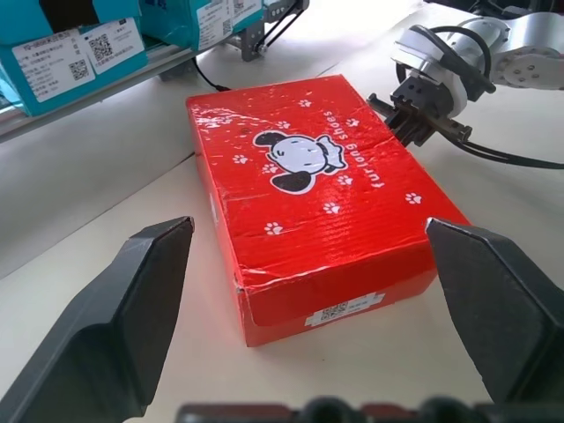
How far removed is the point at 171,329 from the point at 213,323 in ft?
0.562

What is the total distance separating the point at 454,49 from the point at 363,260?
0.743ft

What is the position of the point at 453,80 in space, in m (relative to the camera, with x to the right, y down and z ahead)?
(0.151, -0.116, 0.300)

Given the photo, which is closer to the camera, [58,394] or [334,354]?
[58,394]

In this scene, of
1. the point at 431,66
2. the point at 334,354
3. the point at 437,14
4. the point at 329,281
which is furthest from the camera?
the point at 437,14

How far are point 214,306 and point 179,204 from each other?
4.16 inches

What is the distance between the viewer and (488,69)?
30.8 centimetres

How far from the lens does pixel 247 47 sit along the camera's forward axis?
462 mm

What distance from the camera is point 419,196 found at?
235 millimetres

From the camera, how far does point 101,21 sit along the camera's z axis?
0.928ft

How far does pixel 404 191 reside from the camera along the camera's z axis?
0.777ft

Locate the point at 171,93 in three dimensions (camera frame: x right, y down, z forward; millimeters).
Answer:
(-132, -146, 421)

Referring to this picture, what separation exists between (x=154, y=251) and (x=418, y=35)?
30.2 centimetres

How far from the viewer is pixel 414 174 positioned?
0.814 feet

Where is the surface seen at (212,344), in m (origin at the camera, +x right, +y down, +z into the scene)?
(-0.047, 0.090, 0.239)

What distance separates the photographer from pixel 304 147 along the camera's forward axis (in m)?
0.263

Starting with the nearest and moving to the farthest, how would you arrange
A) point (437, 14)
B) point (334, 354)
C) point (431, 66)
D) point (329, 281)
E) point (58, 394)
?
point (58, 394), point (329, 281), point (334, 354), point (431, 66), point (437, 14)

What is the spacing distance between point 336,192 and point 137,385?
7.23 inches

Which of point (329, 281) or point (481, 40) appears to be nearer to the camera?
point (329, 281)

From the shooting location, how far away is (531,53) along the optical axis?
300 millimetres

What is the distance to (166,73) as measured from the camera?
17.17 inches

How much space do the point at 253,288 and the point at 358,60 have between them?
424 millimetres

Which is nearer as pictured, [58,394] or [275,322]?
[58,394]
